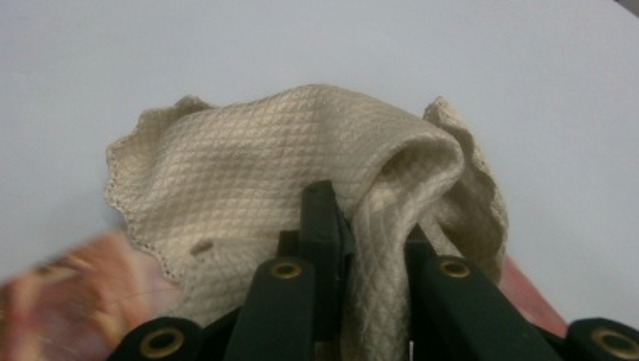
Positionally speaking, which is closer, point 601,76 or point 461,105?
point 461,105

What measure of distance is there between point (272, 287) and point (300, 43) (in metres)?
0.132

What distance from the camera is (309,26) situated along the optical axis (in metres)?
0.174

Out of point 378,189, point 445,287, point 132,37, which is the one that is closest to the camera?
point 445,287

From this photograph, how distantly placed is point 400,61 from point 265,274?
0.137 metres

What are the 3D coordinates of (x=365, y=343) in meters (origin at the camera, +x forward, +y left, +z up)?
(0.069, -0.009, -0.031)

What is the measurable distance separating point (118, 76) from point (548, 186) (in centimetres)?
17.6

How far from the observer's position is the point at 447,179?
0.275 feet

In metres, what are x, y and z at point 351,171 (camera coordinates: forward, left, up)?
(0.087, -0.008, 0.002)

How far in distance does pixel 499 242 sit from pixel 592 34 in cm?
19.2

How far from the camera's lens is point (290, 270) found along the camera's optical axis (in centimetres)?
6.9

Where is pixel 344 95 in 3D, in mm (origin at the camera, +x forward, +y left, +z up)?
(98, -7, 23)

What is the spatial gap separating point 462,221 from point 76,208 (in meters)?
0.114

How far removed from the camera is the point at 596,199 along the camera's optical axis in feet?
0.492

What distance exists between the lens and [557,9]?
220mm

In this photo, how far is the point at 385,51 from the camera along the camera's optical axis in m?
0.175

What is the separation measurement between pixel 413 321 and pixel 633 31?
9.99 inches

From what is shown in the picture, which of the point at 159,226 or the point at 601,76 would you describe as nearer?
the point at 159,226

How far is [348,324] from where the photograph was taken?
0.243 ft

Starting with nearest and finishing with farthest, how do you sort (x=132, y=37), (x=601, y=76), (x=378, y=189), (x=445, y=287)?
(x=445, y=287), (x=378, y=189), (x=132, y=37), (x=601, y=76)

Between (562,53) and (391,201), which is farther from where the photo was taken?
(562,53)

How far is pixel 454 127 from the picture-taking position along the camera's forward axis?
0.308ft

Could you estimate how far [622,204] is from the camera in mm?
151
